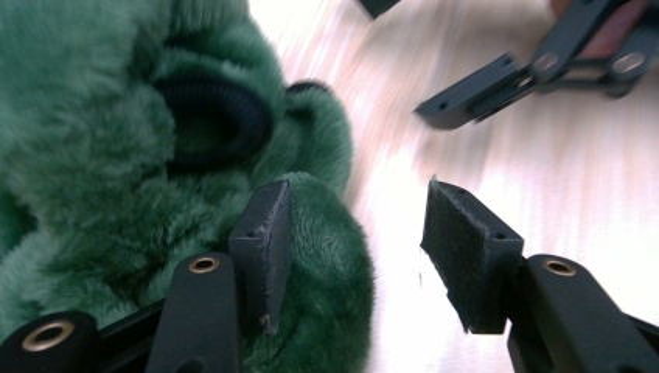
[request] At what distance from the camera does the fleece at (117, 156) appear, in meters? Reply in plain English.
[reply] Looks like 0.080 m.
[request] Which of the spot at (515, 17) and the spot at (291, 33) is at the greater distance from the camera? Reply in plain English.
[reply] The spot at (515, 17) sits farther back.
[request] Which object lies further away from the lens, the spot at (490, 97) or the spot at (473, 20)? Reply in plain English.
[reply] the spot at (473, 20)
[request] From where this photo was taken, how far away is the spot at (417, 59), in meters? Reply in plain English.
[reply] The depth is 0.188 m.
[request] Does the spot at (229, 114) or the spot at (479, 167) sit farther from the camera? Reply in plain English.
[reply] That would be the spot at (479, 167).
